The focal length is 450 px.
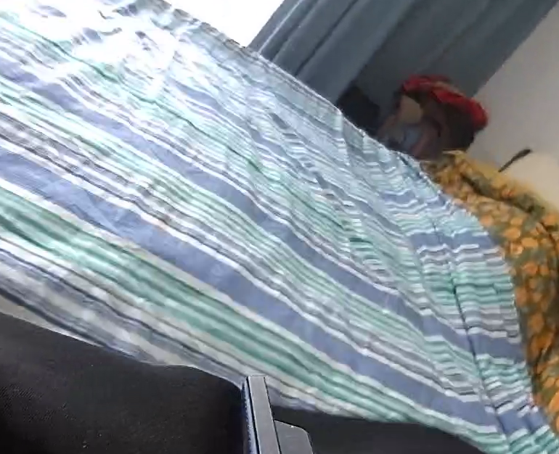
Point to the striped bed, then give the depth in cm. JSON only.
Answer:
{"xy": [150, 173], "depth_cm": 61.0}

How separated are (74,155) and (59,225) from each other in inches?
5.30

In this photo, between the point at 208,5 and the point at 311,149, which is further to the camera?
the point at 208,5

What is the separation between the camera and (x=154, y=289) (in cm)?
46.4

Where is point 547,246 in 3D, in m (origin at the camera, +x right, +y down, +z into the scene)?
(0.817, 0.039, 1.187)

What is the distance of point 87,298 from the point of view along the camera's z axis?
0.395 metres

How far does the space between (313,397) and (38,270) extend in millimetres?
348

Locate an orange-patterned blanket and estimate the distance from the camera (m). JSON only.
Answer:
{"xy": [557, 304], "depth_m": 1.097}

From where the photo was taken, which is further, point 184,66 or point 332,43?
point 332,43

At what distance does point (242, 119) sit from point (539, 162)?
1.520 meters

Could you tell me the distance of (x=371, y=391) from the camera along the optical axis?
0.608 m

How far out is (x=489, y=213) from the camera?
1.369 m

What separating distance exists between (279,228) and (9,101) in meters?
0.469

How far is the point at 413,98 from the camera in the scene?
254.7 cm

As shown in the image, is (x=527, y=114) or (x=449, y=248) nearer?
(x=449, y=248)

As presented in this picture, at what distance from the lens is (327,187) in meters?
1.068

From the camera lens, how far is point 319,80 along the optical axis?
8.171ft

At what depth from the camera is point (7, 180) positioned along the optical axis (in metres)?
0.420

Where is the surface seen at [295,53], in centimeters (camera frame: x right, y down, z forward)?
(11.4, -98.4, 241.9)
